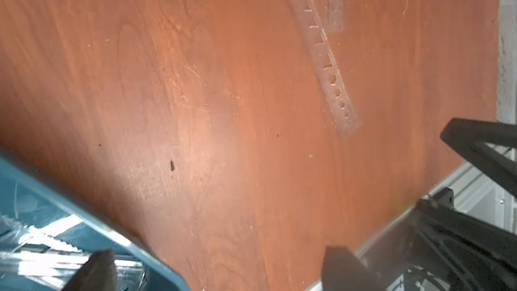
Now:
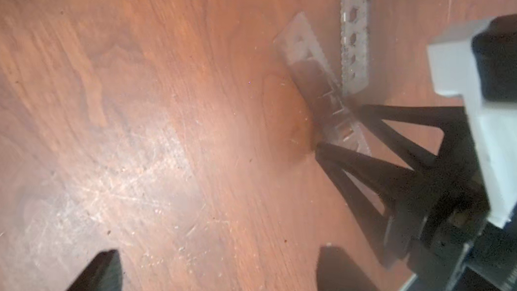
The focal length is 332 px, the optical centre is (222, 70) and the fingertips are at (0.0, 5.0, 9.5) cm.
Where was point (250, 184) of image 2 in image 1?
[256, 75]
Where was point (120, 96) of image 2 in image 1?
out of view
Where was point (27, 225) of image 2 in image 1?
[121, 43]
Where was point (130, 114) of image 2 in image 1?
out of view
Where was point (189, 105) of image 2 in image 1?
out of view
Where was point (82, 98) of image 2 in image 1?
out of view
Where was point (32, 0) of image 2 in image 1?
out of view
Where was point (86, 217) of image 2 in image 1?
[153, 52]
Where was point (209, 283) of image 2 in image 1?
[221, 142]
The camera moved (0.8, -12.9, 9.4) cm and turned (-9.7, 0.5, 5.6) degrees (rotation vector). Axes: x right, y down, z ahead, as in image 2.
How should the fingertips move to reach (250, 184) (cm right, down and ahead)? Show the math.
Match in image 1: (256, 75)
Lens distortion: small
Without the rotation = (256, 75) rotated by (9.7, -0.5, -5.6) degrees = (251, 15)
Disparity in y = 15 - 184 = -169 px
Pixels from centre = 15 - 70 = -55 px
Depth = (focal length * move down - pixels from centre * move ahead) / disparity = (332 * (-12.9) - (-55) * 9.4) / (-169) = (-4282.8 - (-517)) / (-169) = -3765.8 / (-169) = 22.3 cm
Right of the camera ~ 1.9 cm
Down from the camera ~ 7.2 cm
From the fingertips = (right, down, depth) - fingertips = (1.9, 7.2, 22.3) - (0.0, 5.0, 9.5) = (1.9, 2.2, 12.8) cm
Between the fingers? no
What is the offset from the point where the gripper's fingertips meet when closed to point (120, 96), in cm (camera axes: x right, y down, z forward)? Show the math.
Match in image 1: out of view, so can't triangulate
Depth ~ 17.1 cm
Right of the camera = (x - centre x) * depth / focal length = (120 - 222) * 17.1 / 332 = -5.3 cm
Down from the camera = (y - centre y) * depth / focal length = (96 - 70) * 17.1 / 332 = 1.3 cm
From the fingertips = (right, down, depth) - fingertips = (-5.3, 1.3, 17.1) - (0.0, 5.0, 9.5) = (-5.3, -3.7, 7.6) cm
Between the fingers? no
